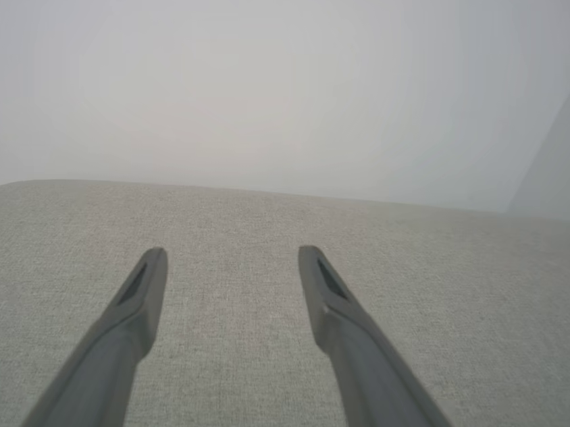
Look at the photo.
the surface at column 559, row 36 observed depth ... 63.7 centimetres
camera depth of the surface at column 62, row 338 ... 21.6 centimetres
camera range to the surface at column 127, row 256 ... 30.2 centimetres
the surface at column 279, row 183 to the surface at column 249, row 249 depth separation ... 34.8 centimetres
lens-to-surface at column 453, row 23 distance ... 59.2 centimetres
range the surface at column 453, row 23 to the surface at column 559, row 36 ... 21.6 centimetres
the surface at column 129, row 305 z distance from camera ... 7.5 centimetres
